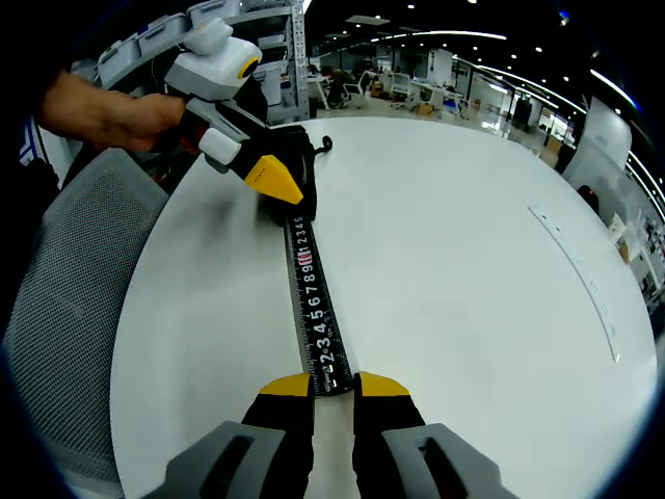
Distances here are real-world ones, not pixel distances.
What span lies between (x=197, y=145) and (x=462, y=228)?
27.8cm

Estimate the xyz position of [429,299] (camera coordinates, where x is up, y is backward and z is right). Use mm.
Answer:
(-26, -157, 73)

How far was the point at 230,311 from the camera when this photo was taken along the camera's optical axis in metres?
0.153

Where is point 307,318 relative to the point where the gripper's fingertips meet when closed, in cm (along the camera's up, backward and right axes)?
(2.9, -0.9, -2.1)

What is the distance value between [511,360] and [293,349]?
16.8cm

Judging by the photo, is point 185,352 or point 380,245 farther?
point 380,245

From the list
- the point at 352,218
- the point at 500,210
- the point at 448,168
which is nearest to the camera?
the point at 352,218

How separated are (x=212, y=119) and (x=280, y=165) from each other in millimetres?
75

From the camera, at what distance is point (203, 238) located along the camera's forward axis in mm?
207

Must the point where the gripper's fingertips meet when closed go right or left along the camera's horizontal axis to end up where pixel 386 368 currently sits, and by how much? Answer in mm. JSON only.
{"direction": "right", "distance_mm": 29}

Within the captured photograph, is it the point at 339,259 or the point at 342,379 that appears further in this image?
the point at 339,259

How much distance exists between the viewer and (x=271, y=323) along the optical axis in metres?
0.148

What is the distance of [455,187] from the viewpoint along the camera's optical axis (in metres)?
0.262

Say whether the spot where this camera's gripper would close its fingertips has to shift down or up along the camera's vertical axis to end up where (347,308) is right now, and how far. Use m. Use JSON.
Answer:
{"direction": "up", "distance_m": 0.031}

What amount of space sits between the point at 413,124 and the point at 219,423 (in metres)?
0.668

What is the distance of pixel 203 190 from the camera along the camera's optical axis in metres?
0.275

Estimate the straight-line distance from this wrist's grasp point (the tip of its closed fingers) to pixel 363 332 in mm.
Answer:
29

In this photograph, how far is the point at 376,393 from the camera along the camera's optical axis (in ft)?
0.269

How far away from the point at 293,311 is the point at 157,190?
333mm

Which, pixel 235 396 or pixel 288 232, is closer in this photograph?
pixel 235 396

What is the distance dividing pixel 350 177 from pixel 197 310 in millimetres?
232

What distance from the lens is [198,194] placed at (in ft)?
0.881

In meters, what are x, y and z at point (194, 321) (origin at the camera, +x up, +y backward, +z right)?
(-0.045, -0.146, -0.112)

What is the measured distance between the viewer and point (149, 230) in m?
0.241

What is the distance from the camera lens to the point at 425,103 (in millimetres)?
3156

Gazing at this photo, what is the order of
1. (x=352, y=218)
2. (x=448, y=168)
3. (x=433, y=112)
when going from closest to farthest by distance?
(x=352, y=218), (x=448, y=168), (x=433, y=112)

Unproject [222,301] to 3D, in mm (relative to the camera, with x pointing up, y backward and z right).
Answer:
(-29, -159, -89)
